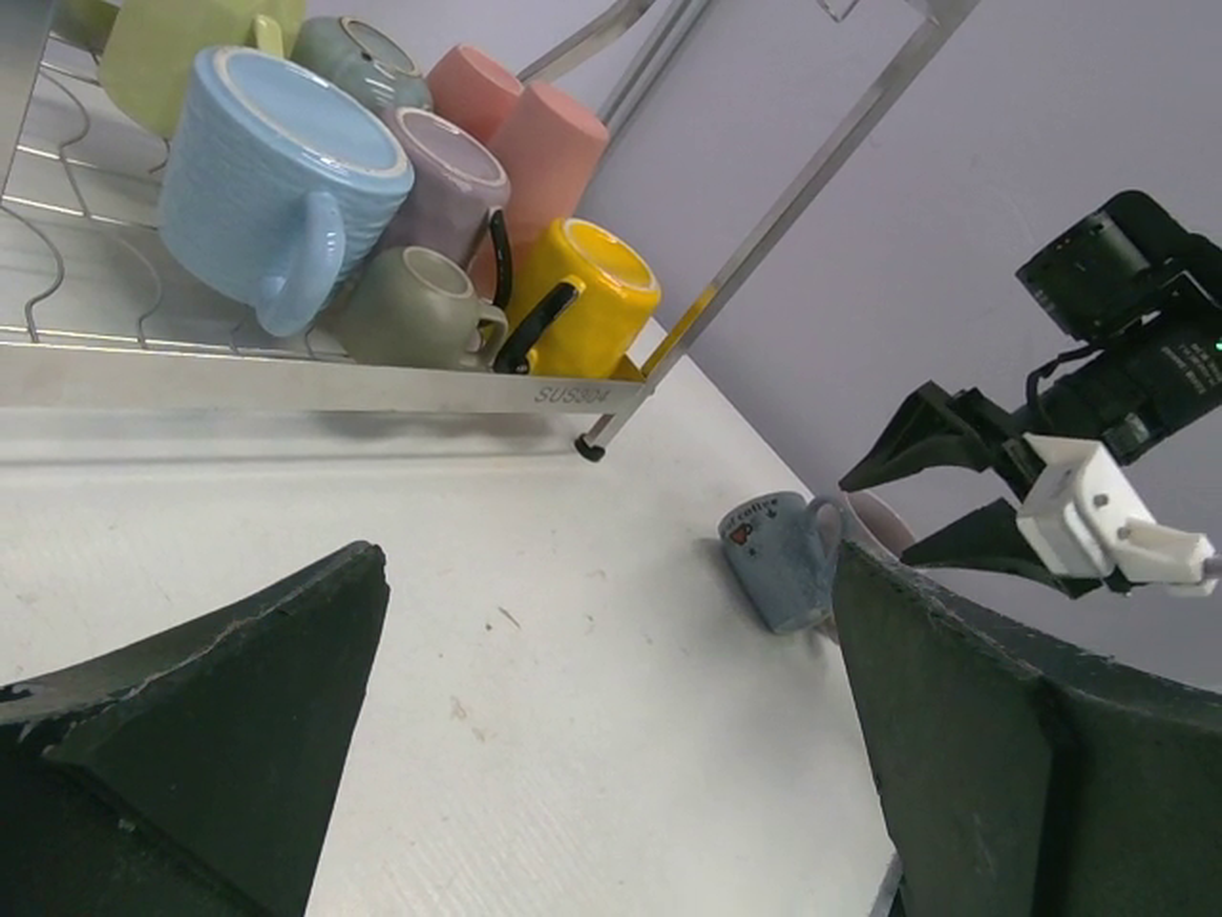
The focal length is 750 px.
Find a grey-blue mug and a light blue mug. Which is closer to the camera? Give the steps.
Grey-blue mug: pixel (783, 539), depth ≈ 52.5 cm
Light blue mug: pixel (287, 180), depth ≈ 31.4 cm
Compare the depths: 31.4 < 52.5
Closer to the camera: light blue mug
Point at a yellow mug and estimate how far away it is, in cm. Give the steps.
Position in the image: (613, 287)
Edges: (522, 271), (633, 342)
Apparent span = √((633 − 522)² + (342 − 271)²) = 132 px
Actual span ≈ 7.8 cm
Depth = focal length × actual span ÷ apparent span = 750 × 7.8 ÷ 132 = 44.3 cm
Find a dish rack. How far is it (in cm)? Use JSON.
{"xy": [107, 325], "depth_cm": 35.2}
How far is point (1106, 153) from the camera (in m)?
0.64
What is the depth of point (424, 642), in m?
0.34
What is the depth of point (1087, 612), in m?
0.70
